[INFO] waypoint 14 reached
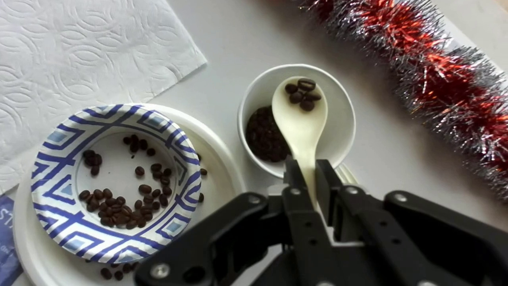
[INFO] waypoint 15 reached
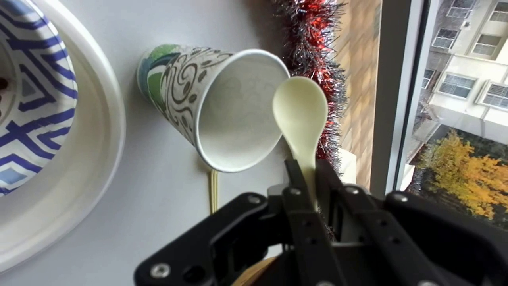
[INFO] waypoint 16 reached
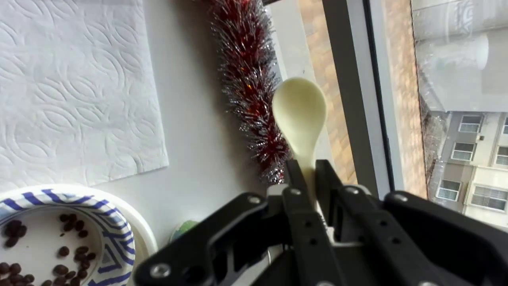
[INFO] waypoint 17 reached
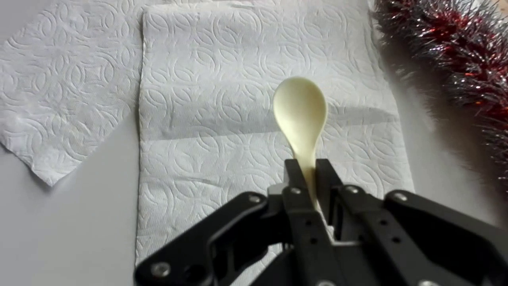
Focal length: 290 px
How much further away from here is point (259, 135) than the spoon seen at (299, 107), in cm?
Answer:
About 13 centimetres
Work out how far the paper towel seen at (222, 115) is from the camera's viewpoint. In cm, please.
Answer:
About 32 centimetres
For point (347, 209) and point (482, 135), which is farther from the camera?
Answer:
Point (482, 135)
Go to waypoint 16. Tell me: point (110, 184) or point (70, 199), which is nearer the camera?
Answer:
Point (70, 199)
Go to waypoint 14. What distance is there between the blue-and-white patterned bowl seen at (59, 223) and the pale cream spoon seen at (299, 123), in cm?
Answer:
About 24 centimetres
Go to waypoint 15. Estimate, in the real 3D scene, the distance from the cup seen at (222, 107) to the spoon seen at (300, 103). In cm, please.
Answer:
About 10 centimetres
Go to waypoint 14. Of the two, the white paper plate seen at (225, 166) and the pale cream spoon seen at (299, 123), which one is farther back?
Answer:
The white paper plate
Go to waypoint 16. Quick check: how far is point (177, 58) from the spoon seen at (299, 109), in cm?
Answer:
About 23 centimetres
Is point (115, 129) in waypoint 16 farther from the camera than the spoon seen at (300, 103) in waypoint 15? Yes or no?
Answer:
Yes
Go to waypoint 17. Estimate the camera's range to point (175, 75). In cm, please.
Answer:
About 33 centimetres
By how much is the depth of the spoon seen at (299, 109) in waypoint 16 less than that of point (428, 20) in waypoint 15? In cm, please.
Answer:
30 centimetres
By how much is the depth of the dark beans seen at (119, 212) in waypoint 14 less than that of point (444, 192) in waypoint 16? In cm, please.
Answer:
343 centimetres
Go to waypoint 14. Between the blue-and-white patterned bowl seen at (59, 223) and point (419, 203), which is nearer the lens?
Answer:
Point (419, 203)
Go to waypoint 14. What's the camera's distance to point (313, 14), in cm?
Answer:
About 35 centimetres
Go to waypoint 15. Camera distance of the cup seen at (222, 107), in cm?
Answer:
About 27 centimetres
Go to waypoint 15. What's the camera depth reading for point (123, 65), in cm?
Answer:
About 24 centimetres
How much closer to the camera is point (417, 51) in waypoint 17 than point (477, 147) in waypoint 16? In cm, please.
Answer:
315 centimetres
